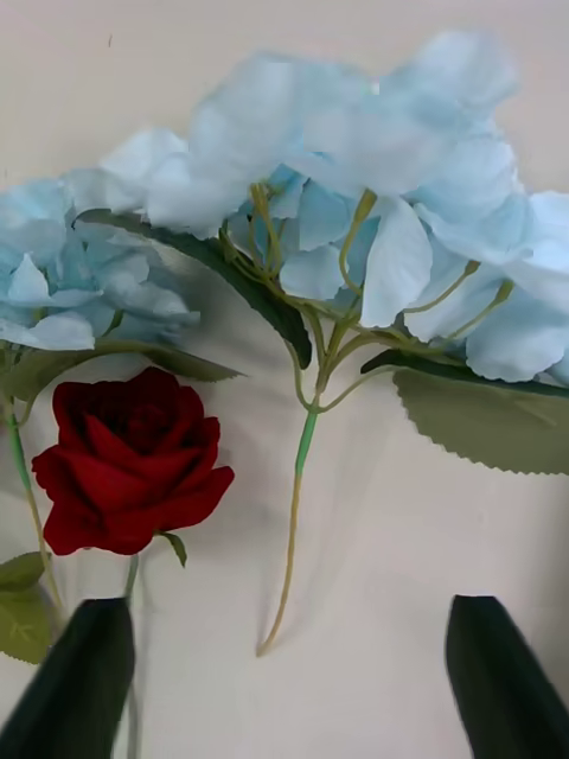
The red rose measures 8.2 centimetres across.
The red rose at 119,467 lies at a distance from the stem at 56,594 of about 18.4 centimetres.
